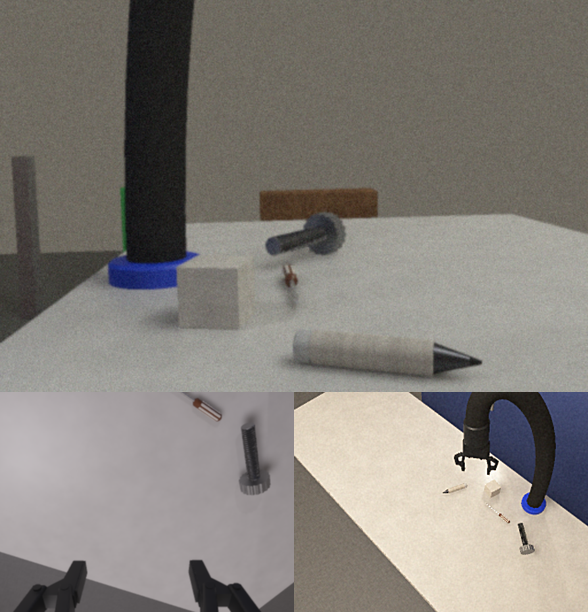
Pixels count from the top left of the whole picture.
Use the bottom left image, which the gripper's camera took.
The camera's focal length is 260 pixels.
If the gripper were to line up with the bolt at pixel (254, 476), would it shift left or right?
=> right
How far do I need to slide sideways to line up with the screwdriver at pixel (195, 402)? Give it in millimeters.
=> 79 millimeters right
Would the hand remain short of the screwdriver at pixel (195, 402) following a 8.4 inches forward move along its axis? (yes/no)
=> yes
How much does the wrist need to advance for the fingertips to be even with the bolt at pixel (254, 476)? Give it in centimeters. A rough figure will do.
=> 28 centimeters
